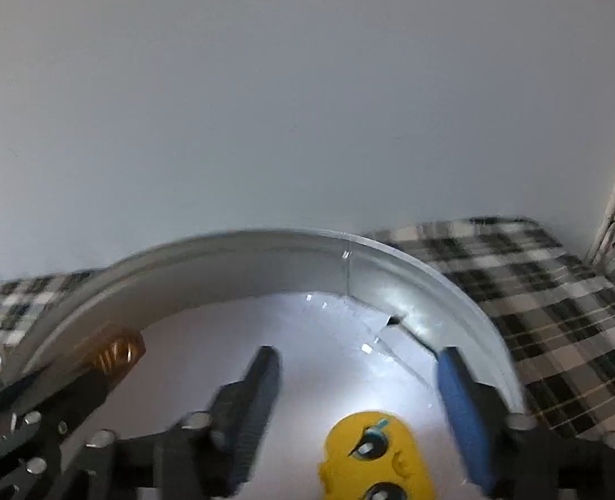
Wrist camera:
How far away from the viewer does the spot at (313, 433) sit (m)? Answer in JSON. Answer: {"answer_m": 0.166}
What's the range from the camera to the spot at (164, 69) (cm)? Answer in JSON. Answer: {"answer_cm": 27.9}
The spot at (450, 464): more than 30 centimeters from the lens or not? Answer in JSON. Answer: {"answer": false}
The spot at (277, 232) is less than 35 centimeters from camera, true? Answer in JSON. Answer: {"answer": true}
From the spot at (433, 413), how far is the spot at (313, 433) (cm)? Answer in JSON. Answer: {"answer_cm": 6.7}
